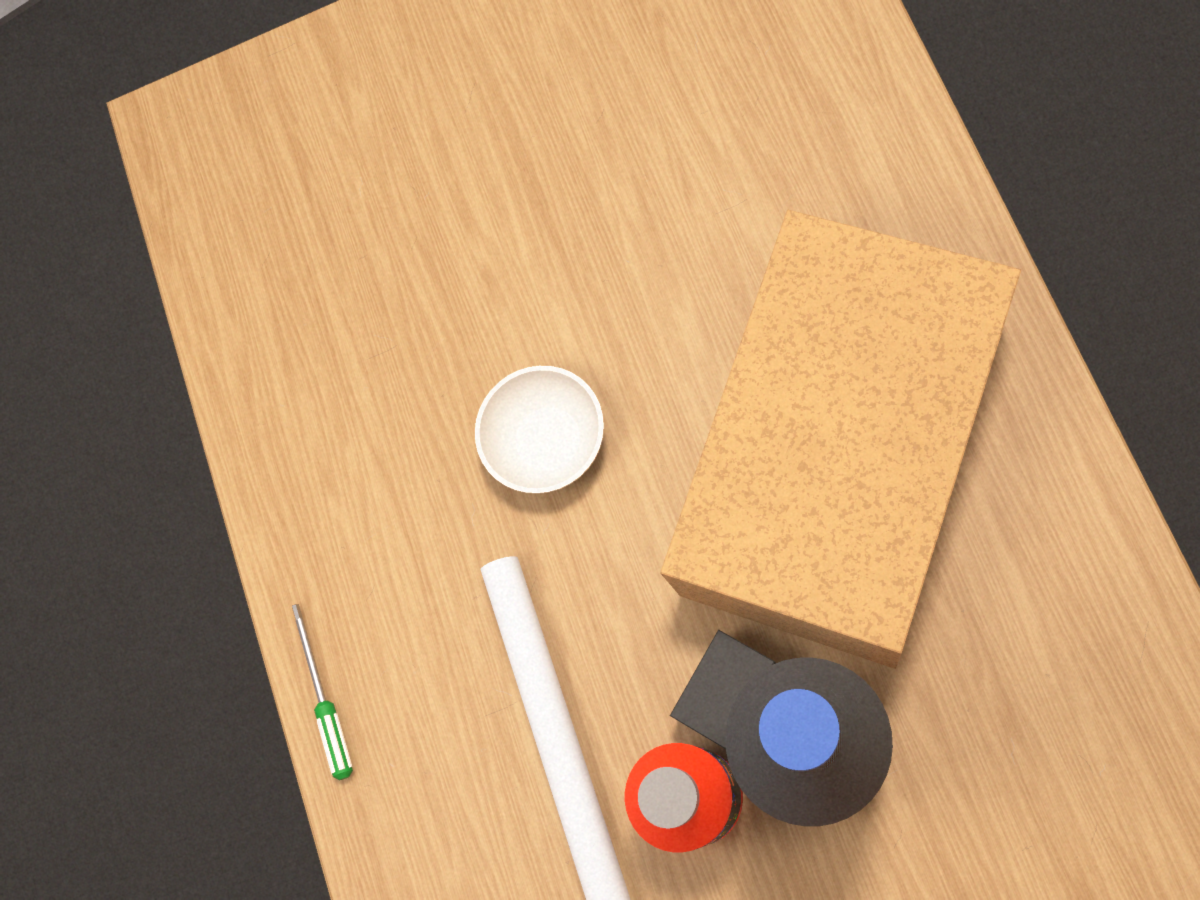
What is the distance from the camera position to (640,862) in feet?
2.606

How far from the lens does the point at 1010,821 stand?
2.505ft

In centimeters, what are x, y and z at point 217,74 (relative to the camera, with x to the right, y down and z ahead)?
(-28.1, -27.6, 98.5)

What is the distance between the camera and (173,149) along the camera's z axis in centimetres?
97.6

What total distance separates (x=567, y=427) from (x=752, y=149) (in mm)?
225

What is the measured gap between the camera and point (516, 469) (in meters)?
0.859

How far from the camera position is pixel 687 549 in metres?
0.740

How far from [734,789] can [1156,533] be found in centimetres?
29.2

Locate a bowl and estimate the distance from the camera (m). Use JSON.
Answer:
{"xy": [539, 429], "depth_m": 0.868}

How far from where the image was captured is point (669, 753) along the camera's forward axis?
70.9 cm

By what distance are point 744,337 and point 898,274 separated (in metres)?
0.093

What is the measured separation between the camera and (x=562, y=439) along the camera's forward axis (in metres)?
0.864

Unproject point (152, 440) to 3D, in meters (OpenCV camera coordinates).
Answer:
(-0.636, -0.014, 1.905)

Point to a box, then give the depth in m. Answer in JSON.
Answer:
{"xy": [840, 435], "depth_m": 0.741}

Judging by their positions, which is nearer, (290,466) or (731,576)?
(731,576)

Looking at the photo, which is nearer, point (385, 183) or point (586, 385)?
point (586, 385)

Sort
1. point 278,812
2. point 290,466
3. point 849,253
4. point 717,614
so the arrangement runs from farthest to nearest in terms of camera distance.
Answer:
point 278,812, point 290,466, point 717,614, point 849,253

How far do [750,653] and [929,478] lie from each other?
0.145 m

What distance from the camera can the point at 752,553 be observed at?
733 mm
